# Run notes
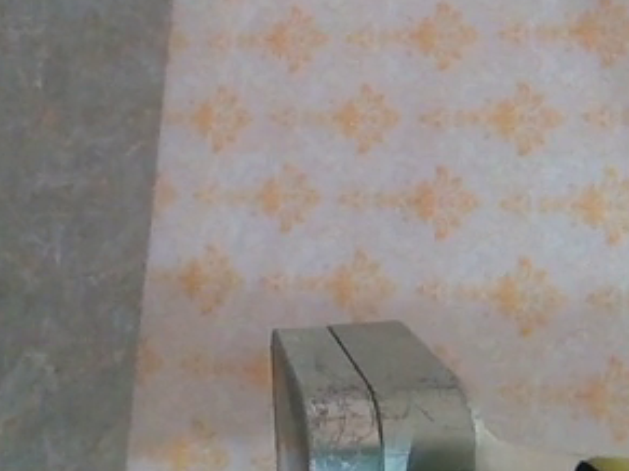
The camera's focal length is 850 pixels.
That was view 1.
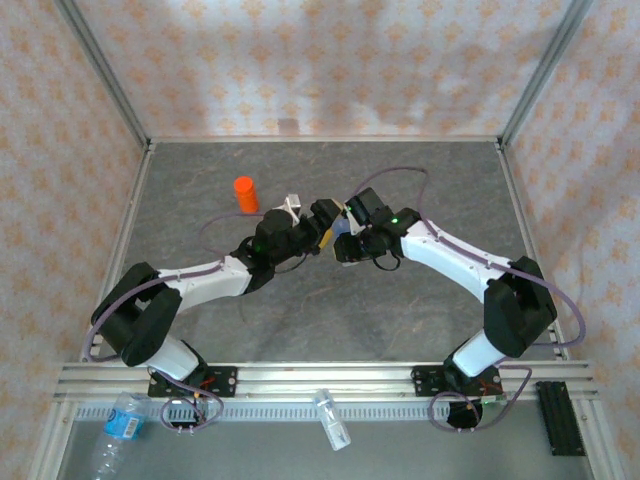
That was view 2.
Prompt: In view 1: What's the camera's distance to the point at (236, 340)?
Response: The point at (236, 340) sits 692 mm from the camera.

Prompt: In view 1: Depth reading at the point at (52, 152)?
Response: The distance from the camera to the point at (52, 152) comes out to 467 mm.

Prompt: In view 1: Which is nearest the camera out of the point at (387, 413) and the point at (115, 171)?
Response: Between the point at (387, 413) and the point at (115, 171), the lens is nearest to the point at (387, 413).

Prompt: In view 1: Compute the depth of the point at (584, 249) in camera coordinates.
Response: The point at (584, 249) is at a depth of 680 mm.

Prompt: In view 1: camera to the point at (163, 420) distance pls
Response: The distance from the camera to the point at (163, 420) is 687 mm.

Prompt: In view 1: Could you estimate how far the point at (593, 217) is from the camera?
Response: Seen from the camera, the point at (593, 217) lies at a depth of 684 mm.

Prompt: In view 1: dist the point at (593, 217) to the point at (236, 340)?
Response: The straight-line distance between the point at (593, 217) and the point at (236, 340) is 288 mm.

